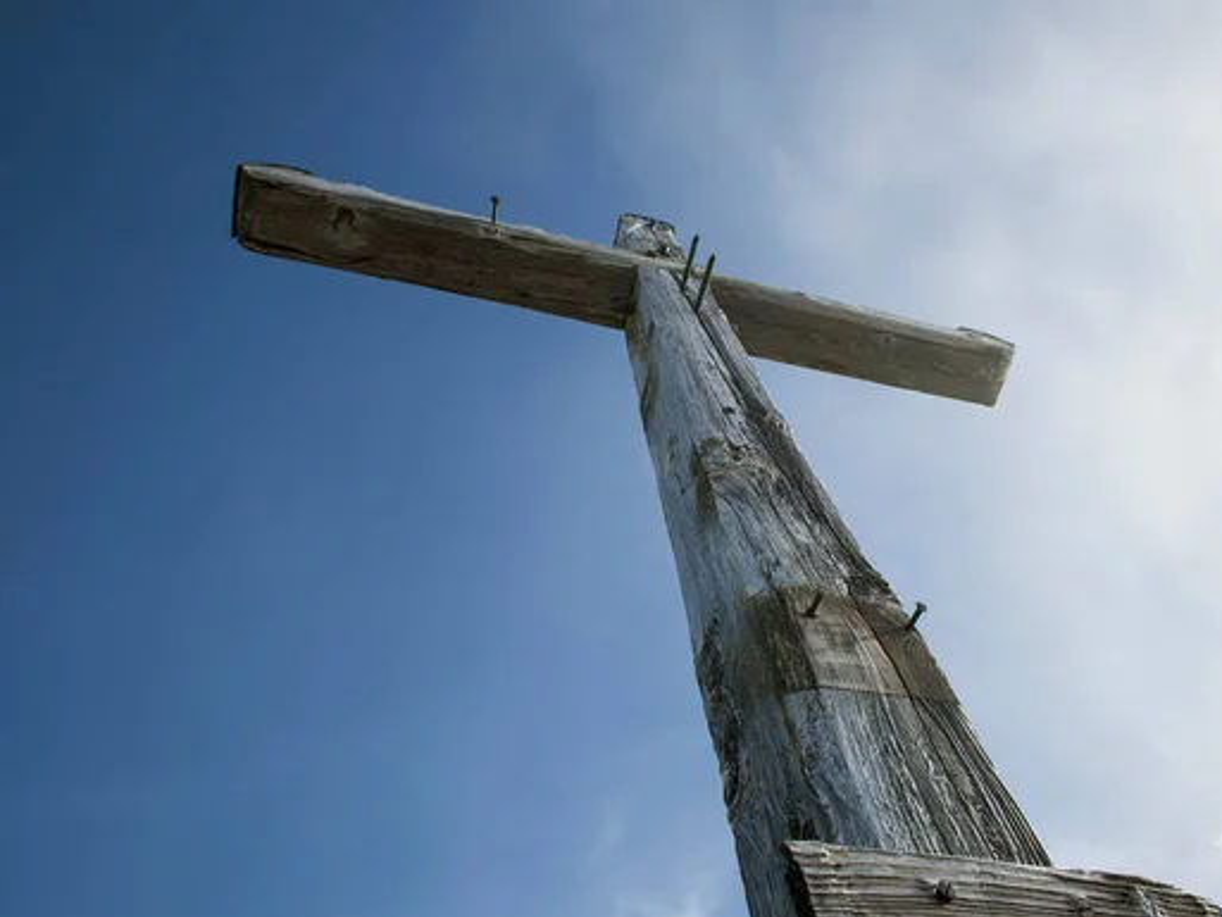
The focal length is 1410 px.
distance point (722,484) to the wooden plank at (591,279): 1.02 metres.
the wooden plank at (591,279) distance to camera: 2.96 metres.
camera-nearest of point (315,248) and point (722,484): Point (722,484).
